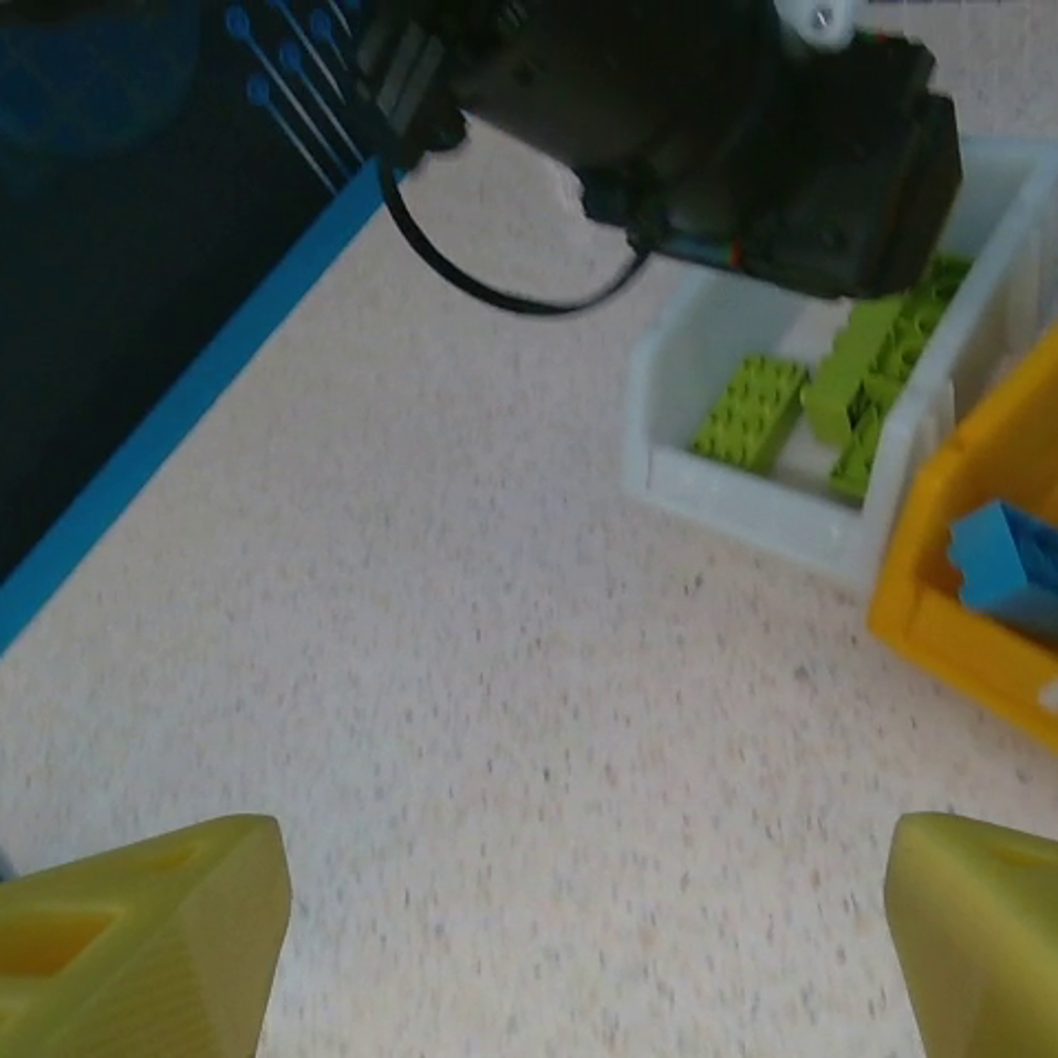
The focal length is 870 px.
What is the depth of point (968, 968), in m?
0.076
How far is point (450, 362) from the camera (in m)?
0.522
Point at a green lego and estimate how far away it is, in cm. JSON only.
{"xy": [748, 428], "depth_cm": 38.2}
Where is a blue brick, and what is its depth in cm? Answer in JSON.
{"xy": [1026, 571], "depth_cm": 26.7}
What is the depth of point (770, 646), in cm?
35.1
